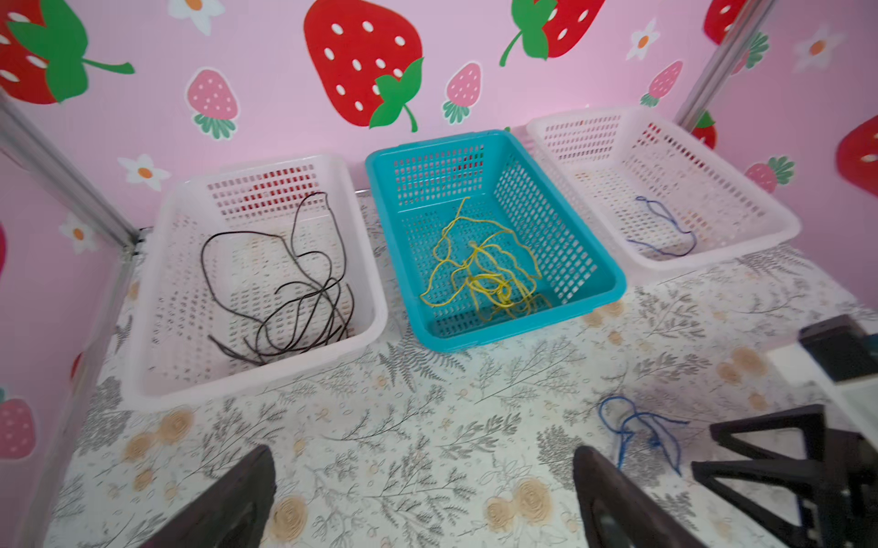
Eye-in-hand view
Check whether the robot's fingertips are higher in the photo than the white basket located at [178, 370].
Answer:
No.
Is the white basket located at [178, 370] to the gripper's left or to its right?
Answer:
Going by the photo, left.
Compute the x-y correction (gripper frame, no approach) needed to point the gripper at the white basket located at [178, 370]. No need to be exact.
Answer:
It's 280 mm left and 148 mm down.
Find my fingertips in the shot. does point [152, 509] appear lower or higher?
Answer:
Point [152, 509] is lower in the shot.
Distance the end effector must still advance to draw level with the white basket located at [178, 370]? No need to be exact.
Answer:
217 mm or so.
